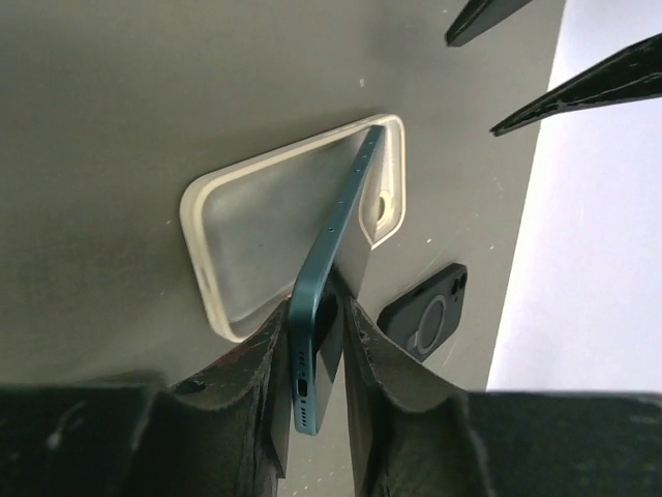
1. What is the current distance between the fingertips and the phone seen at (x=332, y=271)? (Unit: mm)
That's about 21 mm.
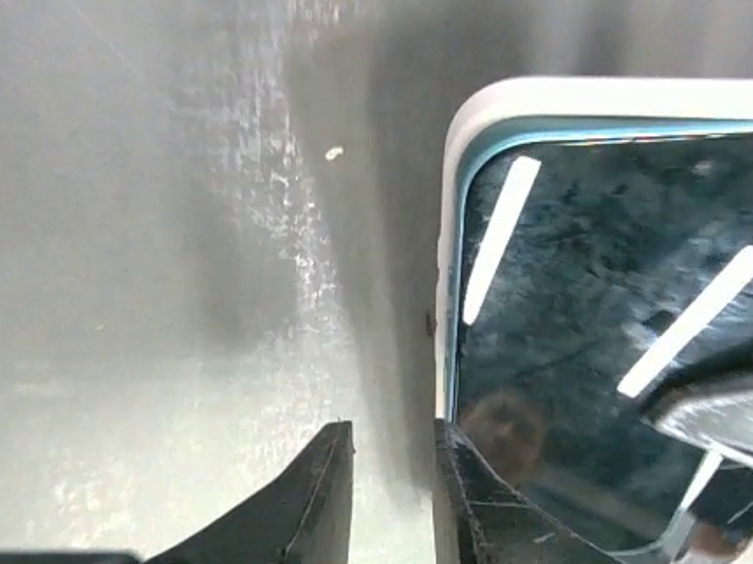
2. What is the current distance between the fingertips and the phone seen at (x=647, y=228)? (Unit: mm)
That's about 68 mm.
